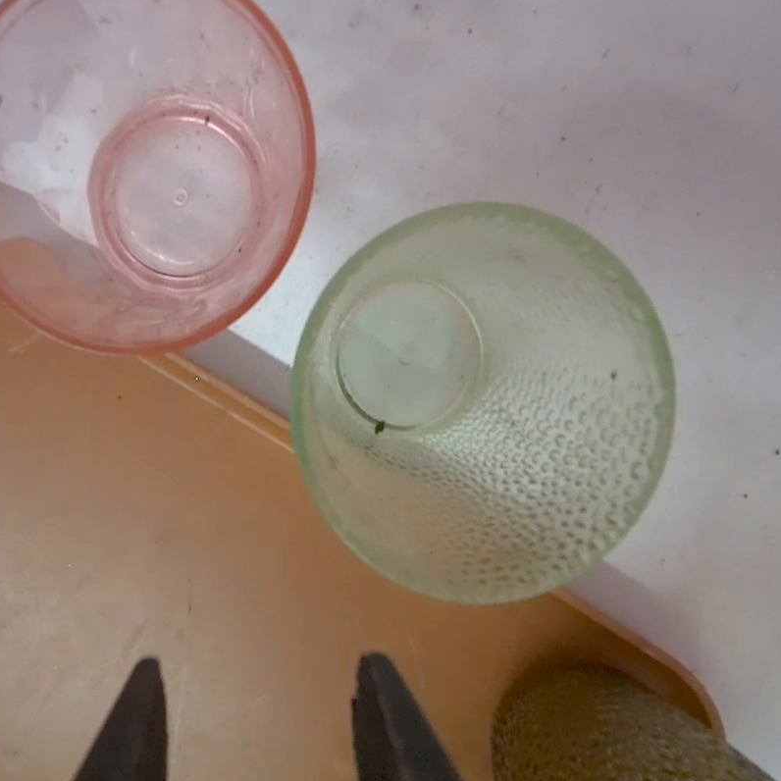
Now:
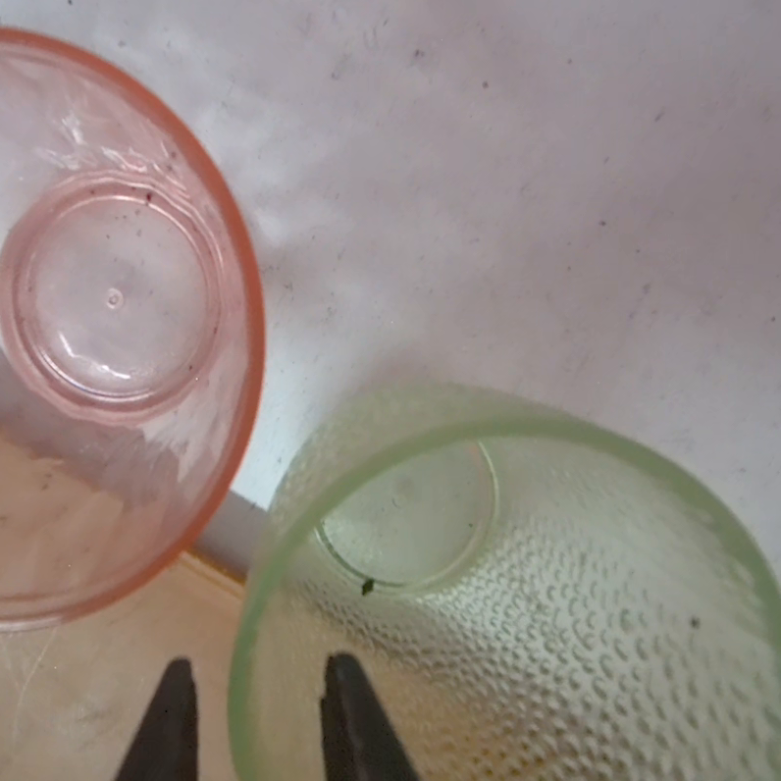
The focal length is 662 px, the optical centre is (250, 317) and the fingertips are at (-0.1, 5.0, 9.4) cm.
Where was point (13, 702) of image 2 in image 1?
[96, 525]
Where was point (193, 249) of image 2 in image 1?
[243, 160]
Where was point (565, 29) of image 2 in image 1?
out of view
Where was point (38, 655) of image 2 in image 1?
[119, 486]
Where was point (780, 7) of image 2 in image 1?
out of view
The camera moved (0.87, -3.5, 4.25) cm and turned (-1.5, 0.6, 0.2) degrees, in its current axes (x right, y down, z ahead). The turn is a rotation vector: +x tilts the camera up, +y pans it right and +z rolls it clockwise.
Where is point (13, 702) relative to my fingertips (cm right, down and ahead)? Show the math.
Match in image 1: (96, 525)
Lens distortion: small
With the camera's turn undone = (96, 525) rotated by (1.5, -0.6, -0.2) degrees = (91, 507)
Shift in y = 507 - 702 = -195 px
Pixels from centre = 507 - 317 = 190 px
Depth = (focal length * move down - pixels from centre * move ahead) / shift = (662 * (-3.5) - 190 * 4.25) / (-195) = (-2317 - 807.5) / (-195) = -3124.5 / (-195) = 16.0 cm
Right of the camera: about -5.7 cm
Down from the camera: about 8.7 cm
Offset = (right, down, depth) - fingertips = (-5.7, 8.7, 16.0) - (-0.1, 5.0, 9.4) = (-5.6, 3.7, 6.6) cm
Is that point where the fingertips would close? no
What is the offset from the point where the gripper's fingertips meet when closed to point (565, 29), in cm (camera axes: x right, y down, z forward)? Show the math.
Match in image 1: out of view, so can't triangulate
Depth by eye: about 15.1 cm
Right of the camera: about 7.2 cm
Down from the camera: about -6.2 cm
Offset = (right, down, depth) - fingertips = (7.2, -6.2, 15.1) - (-0.1, 5.0, 9.4) = (7.3, -11.2, 5.7) cm
Is that point where the fingertips would close? no
